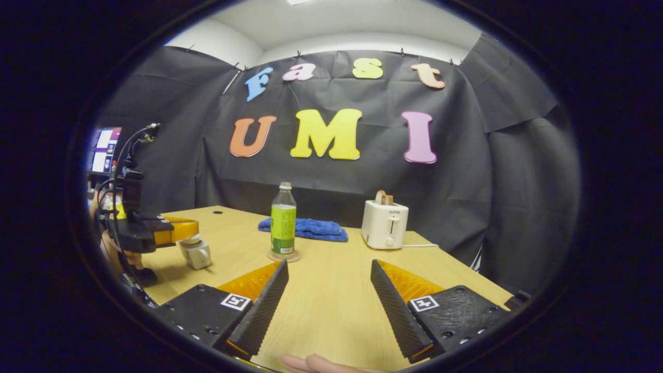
Between the white toaster at column 384, row 225 and the folded blue towel at column 311, row 229, the nearer to the camera turns out to be the white toaster.
From the camera's viewpoint, the closer of pixel column 309, row 121 and pixel column 412, row 222 is pixel column 412, row 222.
Relative to the camera, pixel column 445, row 215 sits at a depth of 66.8cm.
